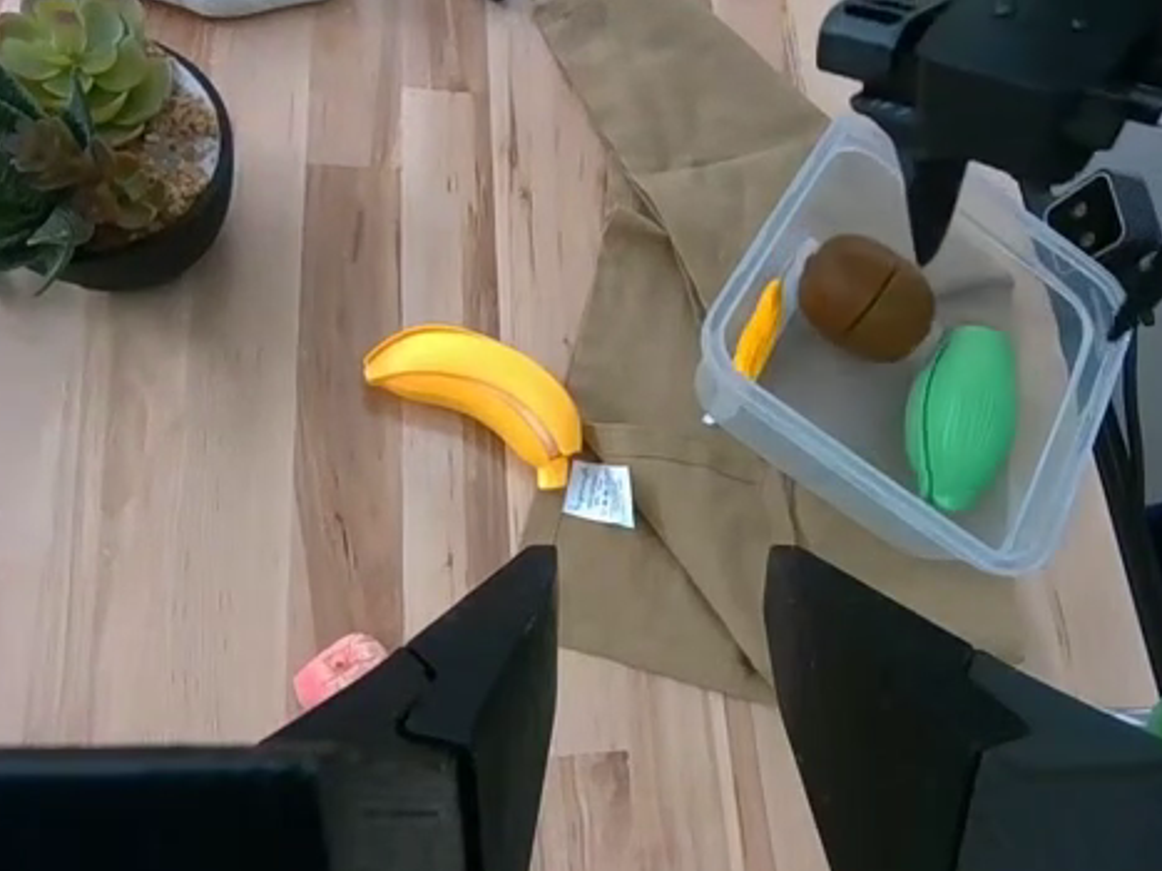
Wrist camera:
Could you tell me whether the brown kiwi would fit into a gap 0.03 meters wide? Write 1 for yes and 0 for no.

0

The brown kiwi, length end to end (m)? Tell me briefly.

Roughly 0.069 meters at its longest.

